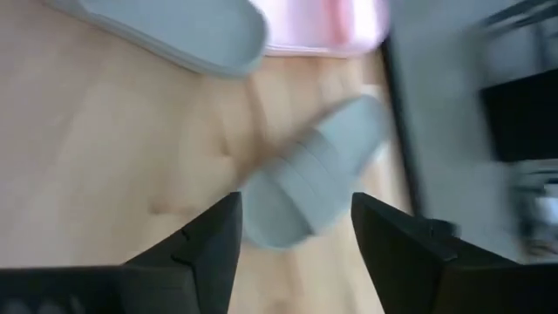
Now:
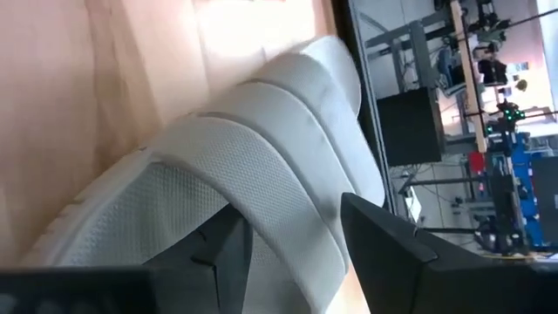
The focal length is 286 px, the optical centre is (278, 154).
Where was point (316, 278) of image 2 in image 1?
[325, 208]
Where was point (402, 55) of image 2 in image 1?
[546, 25]
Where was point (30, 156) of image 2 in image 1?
[239, 163]
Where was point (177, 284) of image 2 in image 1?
on the gripper
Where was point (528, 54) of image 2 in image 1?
out of view
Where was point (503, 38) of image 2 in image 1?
out of view
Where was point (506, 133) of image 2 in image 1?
out of view
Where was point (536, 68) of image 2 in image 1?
out of view
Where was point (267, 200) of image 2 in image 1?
[307, 179]
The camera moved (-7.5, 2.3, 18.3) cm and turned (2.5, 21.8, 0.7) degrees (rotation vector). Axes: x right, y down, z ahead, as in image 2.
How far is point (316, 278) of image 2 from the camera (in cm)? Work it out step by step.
Match in image 1: (325, 208)
Lens distortion: small
Without the rotation = (325, 208) rotated by (-2.5, -21.8, -0.7) degrees = (215, 222)
Shift in x = 215 − 316 = -101 px
Pixels from centre = 215 − 278 = -63 px
Depth = (focal length × move right − pixels from centre × move ahead) ÷ shift = (286 × (-7.5) − (-63) × 18.3) ÷ (-101) = (-2145 − (-1152.9)) ÷ (-101) = -992.1 ÷ (-101) = 9.8 cm
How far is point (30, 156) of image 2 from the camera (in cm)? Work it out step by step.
Match in image 1: (239, 163)
Lens distortion: small
Without the rotation = (239, 163) rotated by (-2.5, -21.8, -0.7) degrees = (116, 179)
Shift in x = 116 − 30 = 86 px
Pixels from centre = 116 − 278 = -162 px
Depth = (focal length × move right − pixels from centre × move ahead) ÷ shift = (286 × (-7.5) − (-162) × 18.3) ÷ 86 = (-2145 − (-2964.6)) ÷ 86 = 819.6 ÷ 86 = 9.5 cm
